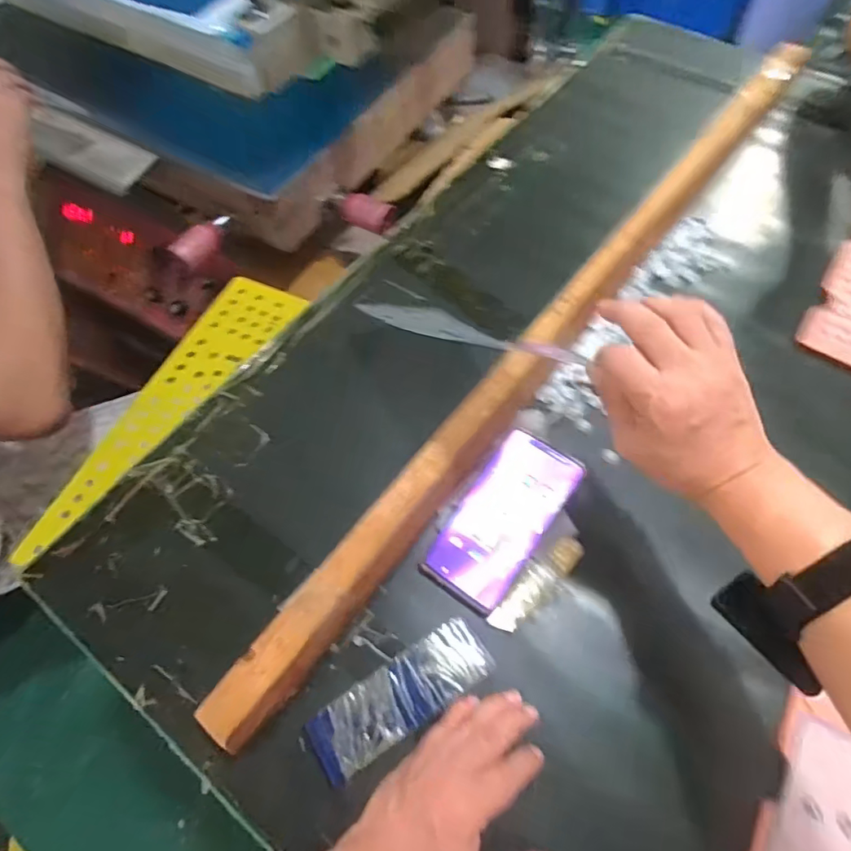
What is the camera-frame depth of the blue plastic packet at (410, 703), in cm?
39.8
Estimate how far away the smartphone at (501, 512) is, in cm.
46.1
